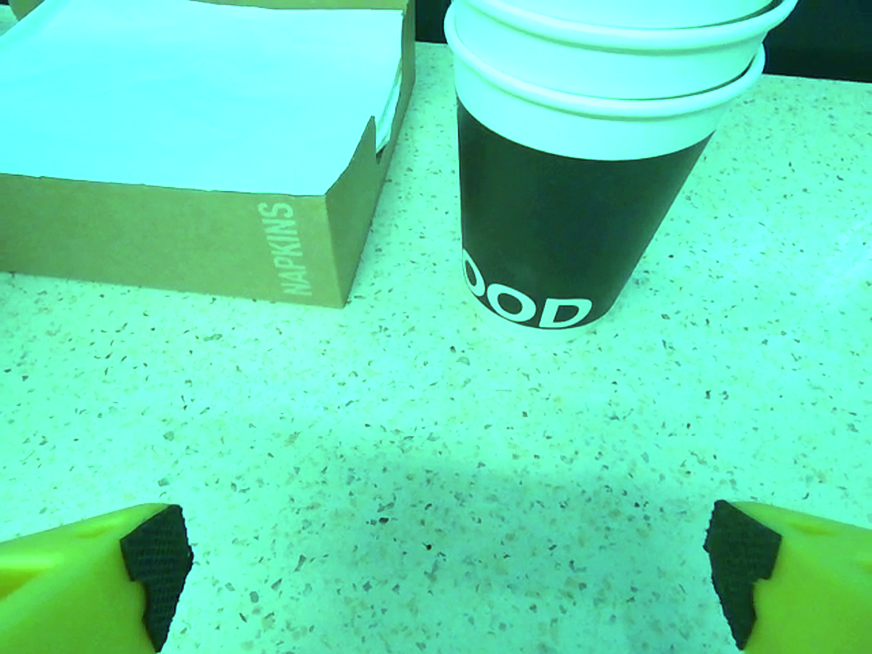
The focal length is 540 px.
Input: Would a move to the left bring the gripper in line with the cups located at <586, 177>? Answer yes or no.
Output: no
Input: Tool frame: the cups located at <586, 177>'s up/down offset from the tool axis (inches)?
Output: 1.8 inches up
